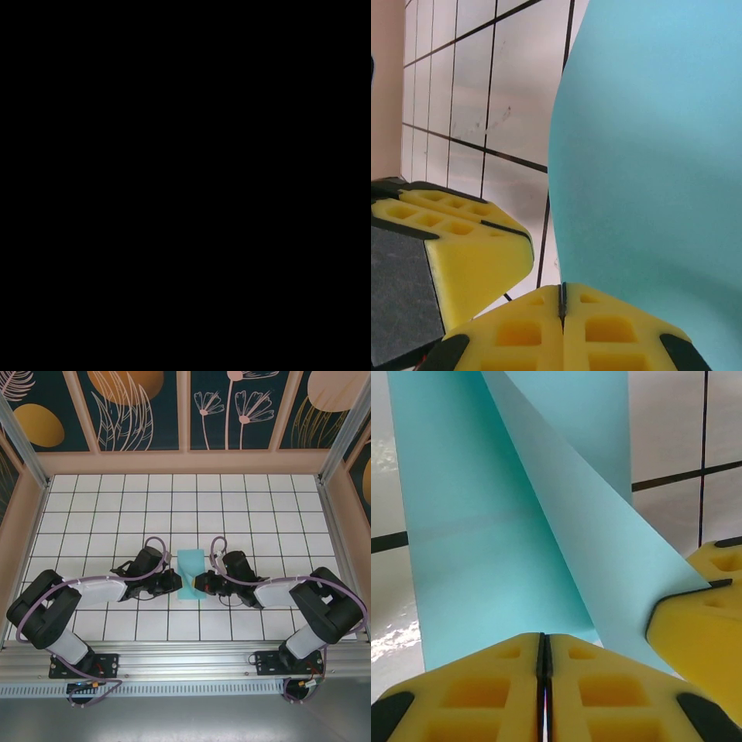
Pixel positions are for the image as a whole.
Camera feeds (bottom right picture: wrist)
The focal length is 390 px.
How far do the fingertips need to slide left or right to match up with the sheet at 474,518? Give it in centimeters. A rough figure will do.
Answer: Left: 2cm.
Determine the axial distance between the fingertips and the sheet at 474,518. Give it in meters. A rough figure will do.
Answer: About 0.04m.
